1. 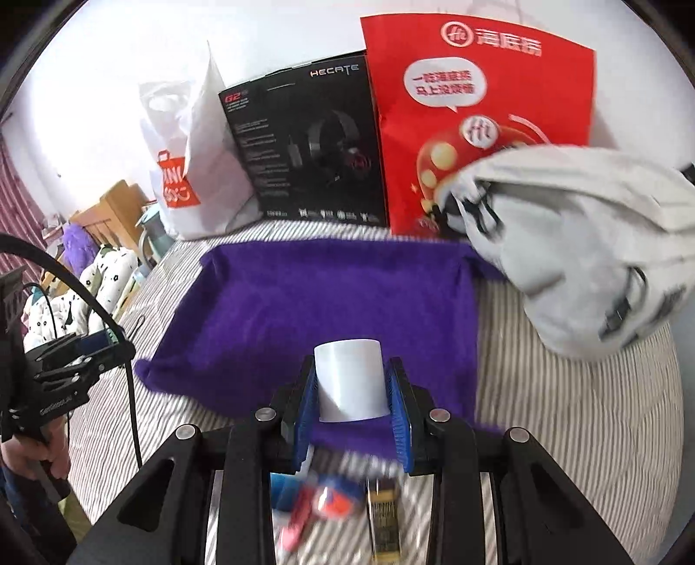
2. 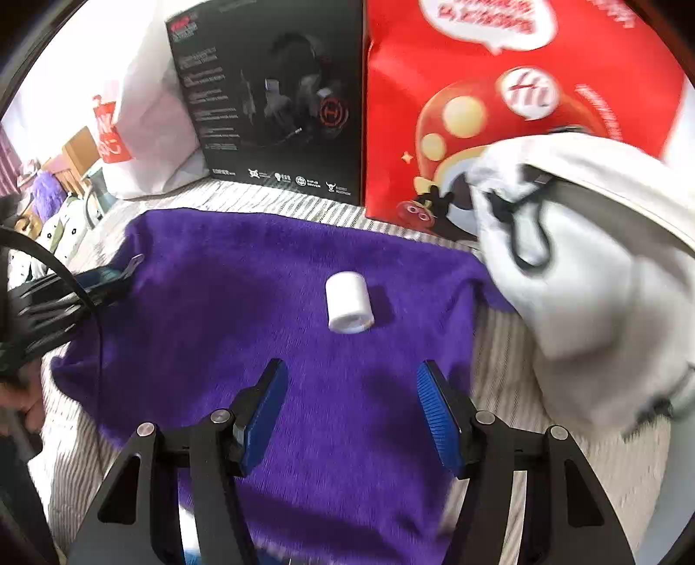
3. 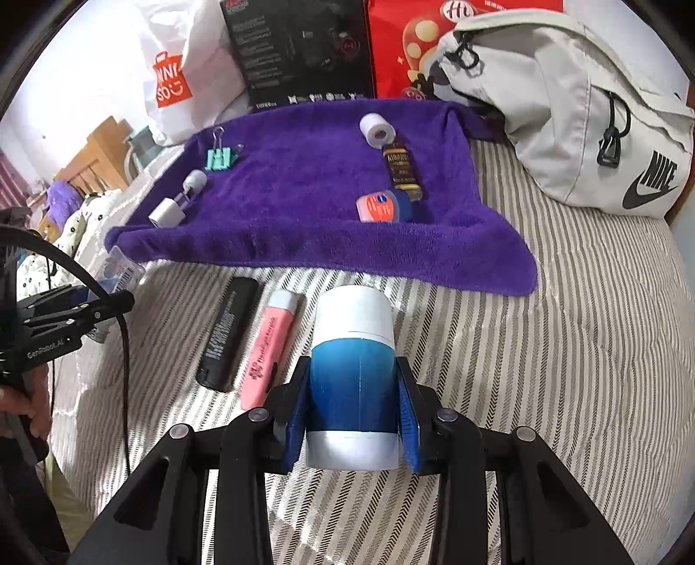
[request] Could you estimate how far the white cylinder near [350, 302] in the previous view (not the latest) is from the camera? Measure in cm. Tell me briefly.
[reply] The white cylinder near [350, 302] in the previous view (not the latest) sits about 16.6 cm away.
